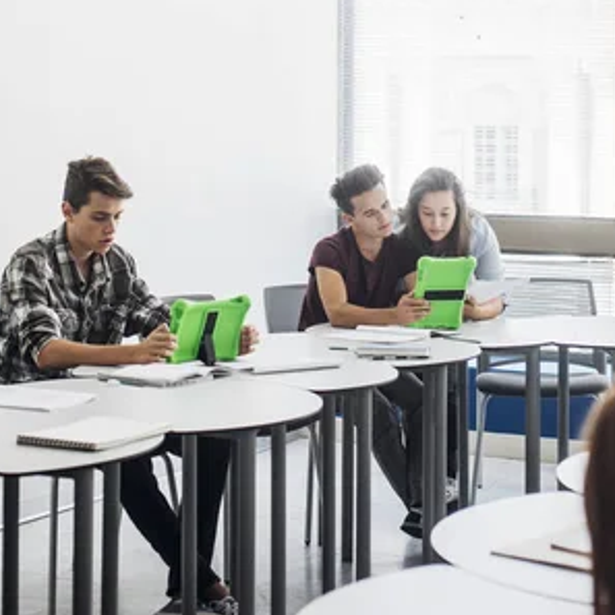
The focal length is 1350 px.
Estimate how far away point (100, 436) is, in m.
2.66
